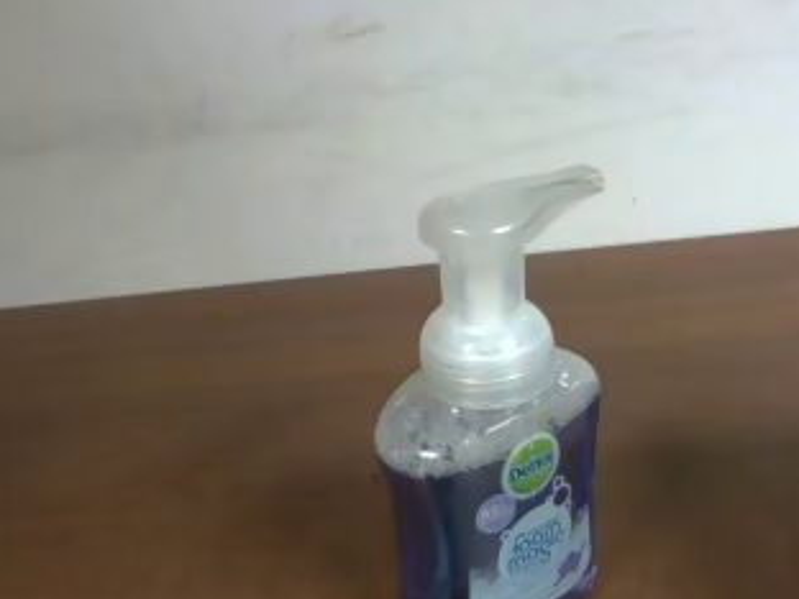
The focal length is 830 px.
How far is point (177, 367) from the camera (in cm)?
53.5
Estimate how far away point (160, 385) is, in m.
0.518
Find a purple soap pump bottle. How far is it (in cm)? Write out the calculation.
Pixel: (487, 421)
Edge pixels: (383, 413), (595, 417)
Size in pixels = √((595 - 383)² + (417 - 413)²) = 212 px
Actual size ≈ 7.0 cm
Distance = focal length × actual size / size in pixels = 830 × 7.0 / 212 = 27.4 cm
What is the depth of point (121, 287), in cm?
65.3
